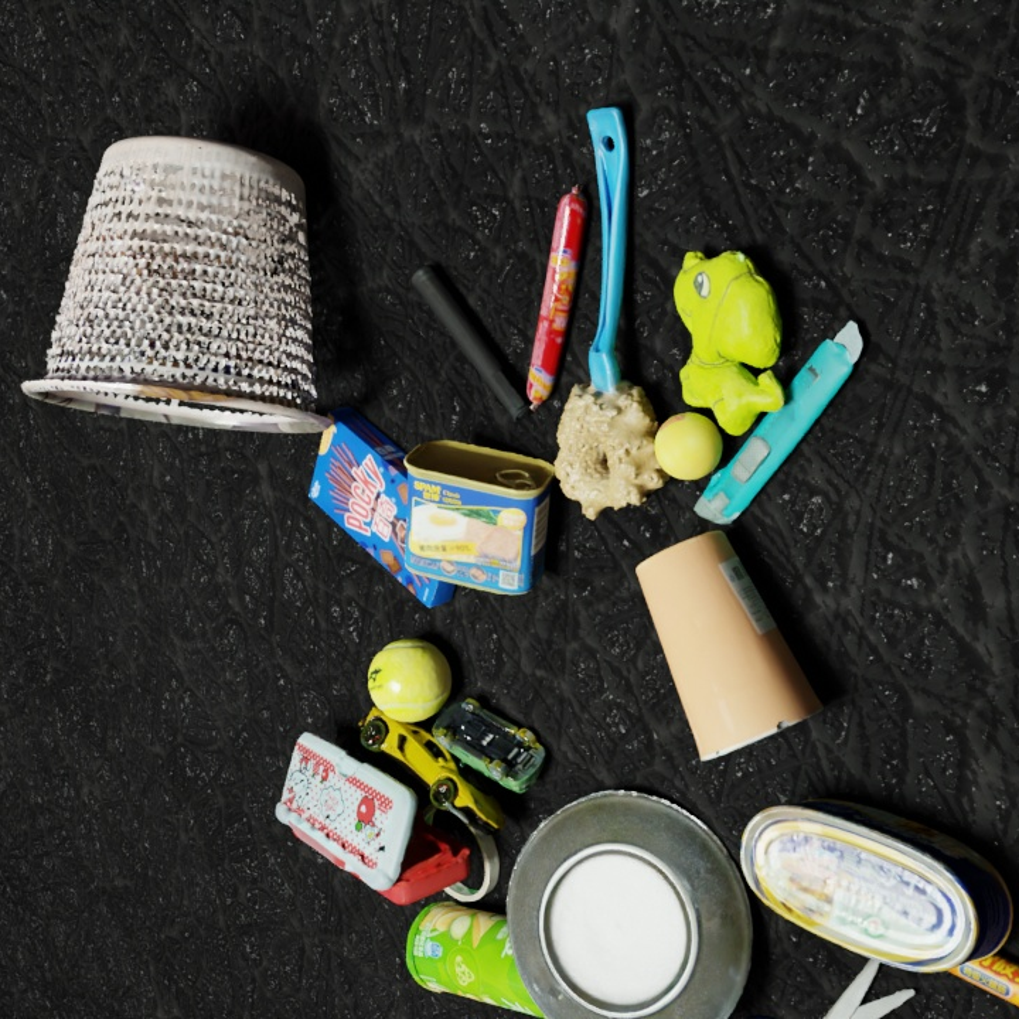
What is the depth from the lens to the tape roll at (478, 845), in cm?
107.0
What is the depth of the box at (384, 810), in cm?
105.9
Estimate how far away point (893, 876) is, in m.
0.72
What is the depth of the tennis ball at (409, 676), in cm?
101.5
